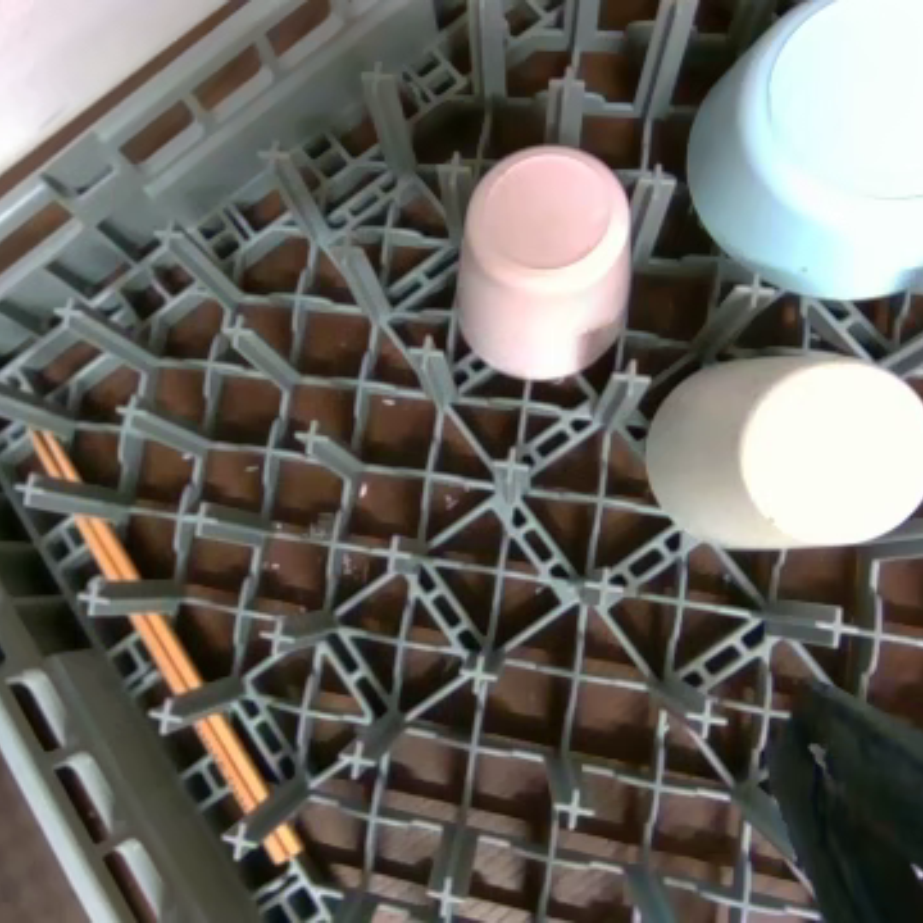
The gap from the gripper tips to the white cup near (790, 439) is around 8.2 in.
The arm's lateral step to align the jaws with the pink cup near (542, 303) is 2.6 in to the right.
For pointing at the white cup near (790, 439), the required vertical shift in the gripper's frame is down.
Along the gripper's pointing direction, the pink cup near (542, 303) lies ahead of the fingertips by 8.9 in.
